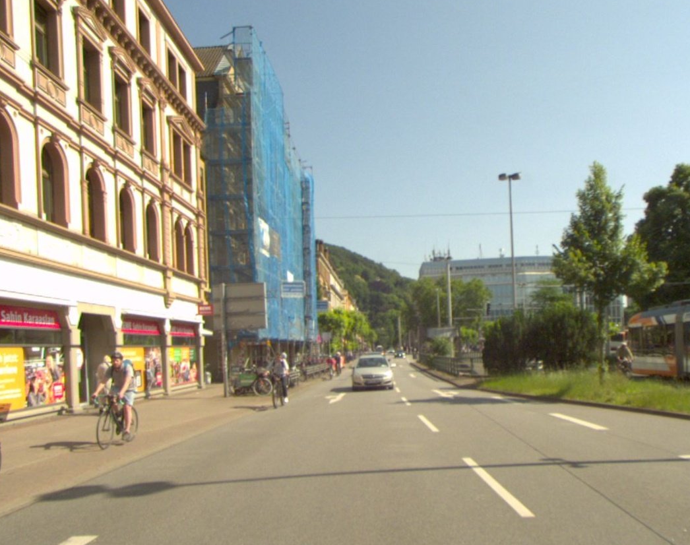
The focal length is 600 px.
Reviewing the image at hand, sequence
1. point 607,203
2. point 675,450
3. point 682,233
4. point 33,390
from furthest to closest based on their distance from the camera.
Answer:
point 682,233
point 607,203
point 33,390
point 675,450

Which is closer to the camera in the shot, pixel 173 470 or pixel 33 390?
pixel 173 470

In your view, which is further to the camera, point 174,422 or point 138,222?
point 138,222

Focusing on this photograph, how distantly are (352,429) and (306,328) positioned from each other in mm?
40125

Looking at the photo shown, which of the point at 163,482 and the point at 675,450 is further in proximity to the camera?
the point at 675,450

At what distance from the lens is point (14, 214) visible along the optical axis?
14934mm

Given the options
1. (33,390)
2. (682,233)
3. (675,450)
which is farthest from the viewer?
(682,233)

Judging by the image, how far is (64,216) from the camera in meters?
17.4

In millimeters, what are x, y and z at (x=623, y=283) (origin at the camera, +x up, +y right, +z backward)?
(-381, 8516, -18117)

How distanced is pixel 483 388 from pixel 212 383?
1717 cm

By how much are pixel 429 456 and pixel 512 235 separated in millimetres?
31613

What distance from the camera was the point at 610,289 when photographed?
18.6 m

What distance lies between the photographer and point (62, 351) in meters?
16.9

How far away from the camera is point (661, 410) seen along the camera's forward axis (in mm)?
13430

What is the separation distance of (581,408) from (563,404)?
903 millimetres

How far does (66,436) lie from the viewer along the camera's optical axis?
13.0 meters

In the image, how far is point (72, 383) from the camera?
1694 cm

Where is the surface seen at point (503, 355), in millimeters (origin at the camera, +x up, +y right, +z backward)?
(-3457, 6538, -24076)

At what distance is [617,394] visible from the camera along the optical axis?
17271 mm

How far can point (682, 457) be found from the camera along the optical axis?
8.47 m

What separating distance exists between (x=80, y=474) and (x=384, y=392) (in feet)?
51.3

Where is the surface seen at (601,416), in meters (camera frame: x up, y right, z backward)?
(-3.50, 6.22, -13.95)

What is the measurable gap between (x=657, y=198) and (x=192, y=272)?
37.7 m
